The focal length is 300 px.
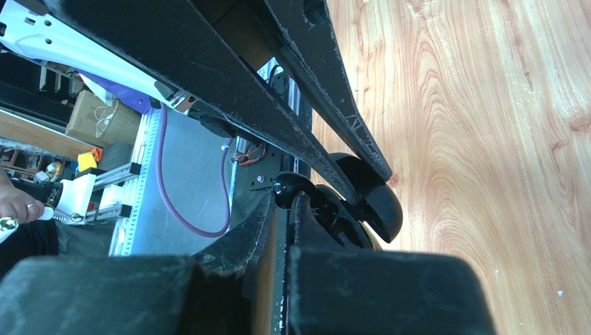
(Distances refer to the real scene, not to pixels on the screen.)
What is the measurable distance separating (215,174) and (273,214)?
0.456m

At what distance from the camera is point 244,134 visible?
0.451m

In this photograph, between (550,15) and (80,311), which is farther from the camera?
(550,15)

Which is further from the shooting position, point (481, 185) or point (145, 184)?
point (145, 184)

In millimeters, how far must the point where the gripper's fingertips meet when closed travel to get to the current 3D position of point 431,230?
208

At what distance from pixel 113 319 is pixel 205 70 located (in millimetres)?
66

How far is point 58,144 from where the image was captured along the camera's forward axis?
3.157 m

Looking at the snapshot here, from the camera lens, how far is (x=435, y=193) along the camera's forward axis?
0.302m

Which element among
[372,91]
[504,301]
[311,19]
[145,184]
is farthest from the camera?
[145,184]

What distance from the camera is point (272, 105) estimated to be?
9.5 centimetres

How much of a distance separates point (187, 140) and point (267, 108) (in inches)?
24.23

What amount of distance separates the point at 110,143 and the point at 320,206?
11.542 ft

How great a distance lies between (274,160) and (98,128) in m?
3.102

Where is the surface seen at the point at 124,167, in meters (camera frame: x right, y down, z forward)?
(-0.444, 0.003, 0.786)

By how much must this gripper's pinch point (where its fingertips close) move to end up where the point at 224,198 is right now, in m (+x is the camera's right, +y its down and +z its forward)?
(-0.112, 0.038, 0.367)

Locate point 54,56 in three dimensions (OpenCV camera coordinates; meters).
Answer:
(-0.262, -0.120, 0.326)

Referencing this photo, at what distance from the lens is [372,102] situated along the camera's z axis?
0.383 meters

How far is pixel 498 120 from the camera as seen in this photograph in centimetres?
28.4

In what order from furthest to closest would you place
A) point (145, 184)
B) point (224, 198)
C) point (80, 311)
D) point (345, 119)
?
point (145, 184) > point (224, 198) > point (345, 119) > point (80, 311)

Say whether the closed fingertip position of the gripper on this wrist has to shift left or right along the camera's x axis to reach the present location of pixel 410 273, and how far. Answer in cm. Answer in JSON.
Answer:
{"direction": "right", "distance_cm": 1.9}

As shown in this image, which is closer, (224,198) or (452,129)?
(452,129)

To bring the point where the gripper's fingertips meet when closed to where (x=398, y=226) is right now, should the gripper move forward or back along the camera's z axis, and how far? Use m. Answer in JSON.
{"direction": "back", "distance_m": 0.029}

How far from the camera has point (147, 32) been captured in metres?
0.067

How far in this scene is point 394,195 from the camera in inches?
4.96

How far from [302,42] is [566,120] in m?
0.281

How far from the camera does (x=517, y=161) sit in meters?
0.265

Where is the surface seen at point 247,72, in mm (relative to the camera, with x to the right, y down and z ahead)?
(-13, -27, 87)
